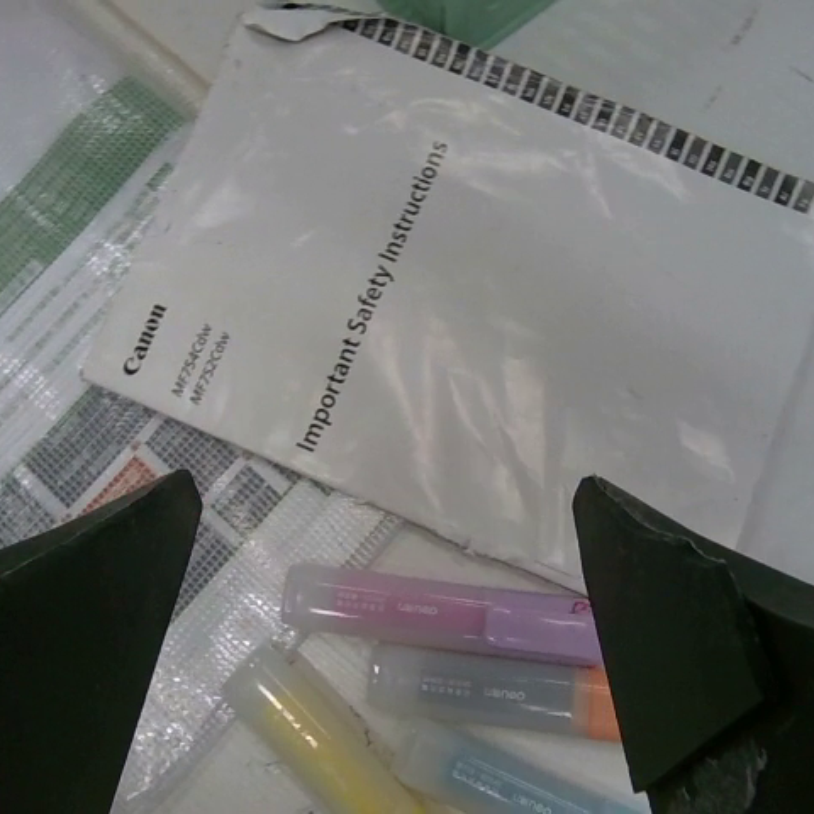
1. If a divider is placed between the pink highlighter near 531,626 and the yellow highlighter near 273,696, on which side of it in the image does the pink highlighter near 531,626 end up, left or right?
Right
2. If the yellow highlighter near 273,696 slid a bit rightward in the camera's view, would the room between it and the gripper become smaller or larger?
Smaller
